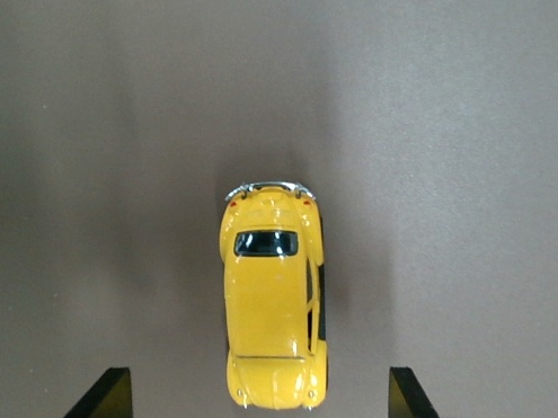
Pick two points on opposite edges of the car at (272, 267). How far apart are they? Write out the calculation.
True size ≈ 10.2 cm
Edge pixels: (269, 181), (277, 408)
Apparent size = √((277 - 269)² + (408 - 181)²) = 227 px
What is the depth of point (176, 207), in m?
0.21
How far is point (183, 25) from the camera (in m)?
0.20
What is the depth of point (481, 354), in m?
0.21
